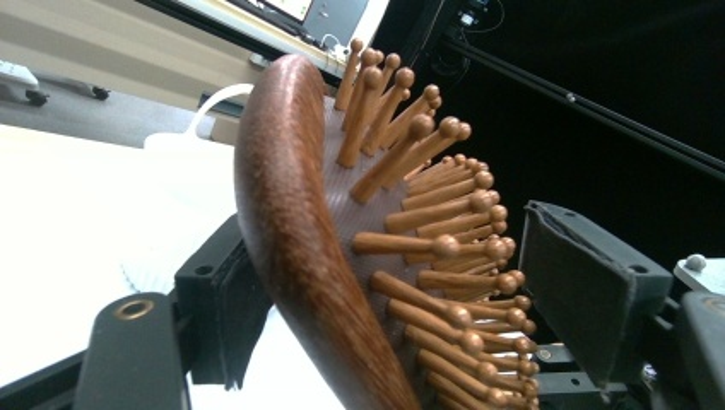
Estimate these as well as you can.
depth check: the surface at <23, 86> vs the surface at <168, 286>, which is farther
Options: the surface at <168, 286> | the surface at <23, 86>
the surface at <23, 86>
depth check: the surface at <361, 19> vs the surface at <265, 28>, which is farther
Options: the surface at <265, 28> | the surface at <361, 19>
the surface at <361, 19>
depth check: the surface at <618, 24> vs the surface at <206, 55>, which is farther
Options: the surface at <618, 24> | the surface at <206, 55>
the surface at <206, 55>
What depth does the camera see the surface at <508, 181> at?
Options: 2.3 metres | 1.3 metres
1.3 metres
